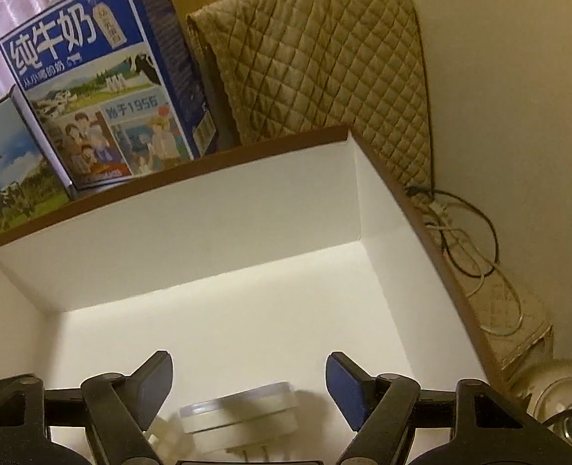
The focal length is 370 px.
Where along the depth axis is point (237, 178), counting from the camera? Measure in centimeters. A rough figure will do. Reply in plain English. Seen from the camera, point (237, 178) lies at a depth of 28 centimeters.
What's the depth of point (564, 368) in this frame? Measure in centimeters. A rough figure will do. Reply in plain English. In this image, the depth of point (564, 368) is roughly 35 centimeters.
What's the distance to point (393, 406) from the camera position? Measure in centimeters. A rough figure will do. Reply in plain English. Point (393, 406) is at a depth of 8 centimeters.
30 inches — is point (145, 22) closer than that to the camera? Yes
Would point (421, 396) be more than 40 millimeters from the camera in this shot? Yes
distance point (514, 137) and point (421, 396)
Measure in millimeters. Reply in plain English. Point (421, 396) lies at a distance from point (514, 137) of about 632 millimeters.
